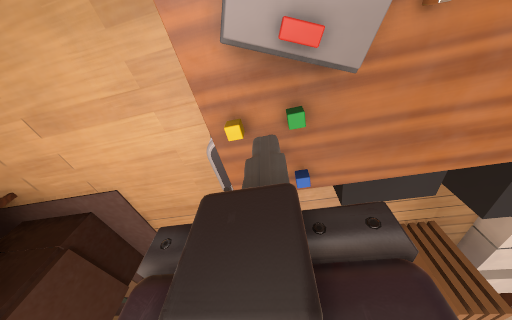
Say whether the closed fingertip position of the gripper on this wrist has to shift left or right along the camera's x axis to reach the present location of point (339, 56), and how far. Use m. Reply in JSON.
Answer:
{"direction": "right", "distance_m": 0.077}

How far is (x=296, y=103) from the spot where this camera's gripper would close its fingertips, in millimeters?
158

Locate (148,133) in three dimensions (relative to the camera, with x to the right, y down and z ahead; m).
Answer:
(-0.711, -0.175, 1.199)

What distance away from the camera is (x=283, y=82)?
0.874 ft

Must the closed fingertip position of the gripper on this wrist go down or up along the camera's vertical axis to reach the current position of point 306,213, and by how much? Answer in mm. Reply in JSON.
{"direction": "down", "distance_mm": 30}

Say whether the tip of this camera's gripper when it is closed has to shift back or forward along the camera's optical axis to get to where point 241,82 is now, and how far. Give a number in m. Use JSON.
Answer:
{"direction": "forward", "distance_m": 0.111}

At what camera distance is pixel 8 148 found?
1.317m

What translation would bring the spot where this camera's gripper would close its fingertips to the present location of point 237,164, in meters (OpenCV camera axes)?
(-0.047, 0.018, 0.202)

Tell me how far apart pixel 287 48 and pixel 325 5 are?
4.6 cm

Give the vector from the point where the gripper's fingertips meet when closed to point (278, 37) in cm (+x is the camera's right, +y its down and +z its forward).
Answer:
(1.1, -10.7, 1.5)

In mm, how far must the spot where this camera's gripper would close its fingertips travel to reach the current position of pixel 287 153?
188

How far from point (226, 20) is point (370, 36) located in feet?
0.468

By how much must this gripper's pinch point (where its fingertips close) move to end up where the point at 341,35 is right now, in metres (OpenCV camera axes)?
(0.075, -0.114, 0.022)

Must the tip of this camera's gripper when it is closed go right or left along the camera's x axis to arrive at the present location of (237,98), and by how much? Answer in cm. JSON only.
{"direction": "left", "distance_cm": 3.9}

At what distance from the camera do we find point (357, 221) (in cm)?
6.3

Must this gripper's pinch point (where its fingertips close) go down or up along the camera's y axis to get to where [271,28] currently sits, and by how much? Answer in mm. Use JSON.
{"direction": "up", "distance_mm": 120}

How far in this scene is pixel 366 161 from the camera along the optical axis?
343mm

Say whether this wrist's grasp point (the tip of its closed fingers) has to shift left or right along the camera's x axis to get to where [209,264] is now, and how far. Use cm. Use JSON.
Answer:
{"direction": "left", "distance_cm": 2.1}

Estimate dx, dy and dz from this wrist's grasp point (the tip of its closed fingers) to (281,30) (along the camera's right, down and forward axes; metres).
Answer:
(0.013, -0.110, 0.010)

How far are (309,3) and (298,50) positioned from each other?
37mm
